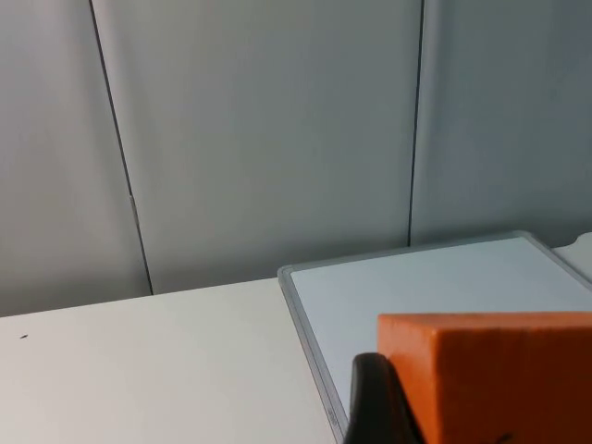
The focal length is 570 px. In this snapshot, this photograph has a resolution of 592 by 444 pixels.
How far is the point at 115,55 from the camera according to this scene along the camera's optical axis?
2.259ft

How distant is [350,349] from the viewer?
2.183 ft

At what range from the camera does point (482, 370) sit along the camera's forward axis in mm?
92

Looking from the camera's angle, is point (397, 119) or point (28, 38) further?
point (397, 119)

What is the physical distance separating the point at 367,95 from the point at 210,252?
1.050 ft

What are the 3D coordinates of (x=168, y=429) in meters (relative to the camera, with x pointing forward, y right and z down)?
(0.580, -0.132, 0.200)

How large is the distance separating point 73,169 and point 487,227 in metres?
0.62

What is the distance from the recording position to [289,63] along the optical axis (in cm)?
72.8

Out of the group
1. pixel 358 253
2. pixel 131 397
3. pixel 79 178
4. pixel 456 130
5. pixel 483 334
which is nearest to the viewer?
pixel 483 334

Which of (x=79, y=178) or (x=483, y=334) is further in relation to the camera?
(x=79, y=178)

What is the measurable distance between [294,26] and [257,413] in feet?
1.51

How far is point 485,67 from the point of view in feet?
2.53

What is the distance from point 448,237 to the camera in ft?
2.95

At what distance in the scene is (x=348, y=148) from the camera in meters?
0.80

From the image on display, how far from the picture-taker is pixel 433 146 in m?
0.82

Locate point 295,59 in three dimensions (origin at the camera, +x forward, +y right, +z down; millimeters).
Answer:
(727, -5, -221)

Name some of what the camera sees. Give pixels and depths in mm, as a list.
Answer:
- whiteboard (444, 288): 766 mm
- white table (140, 371): 661 mm
- orange cube (490, 375): 92 mm
- grey wall (260, 139): 771 mm

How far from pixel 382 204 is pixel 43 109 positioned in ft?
1.56
